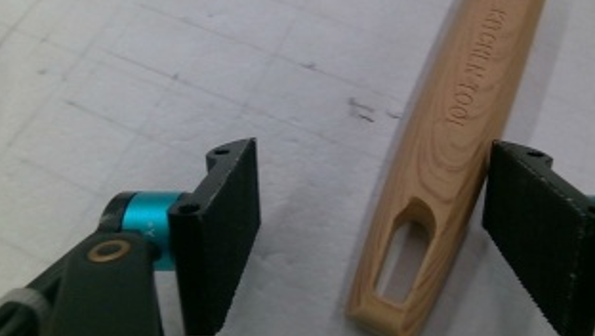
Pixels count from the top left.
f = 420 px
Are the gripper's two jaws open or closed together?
The jaws are open, with a wide gap between them.
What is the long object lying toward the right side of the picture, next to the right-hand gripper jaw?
A wooden utensil handle
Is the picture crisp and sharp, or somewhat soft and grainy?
The picture is somewhat soft and grainy.
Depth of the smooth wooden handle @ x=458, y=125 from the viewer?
Estimated at 3.4 inches.
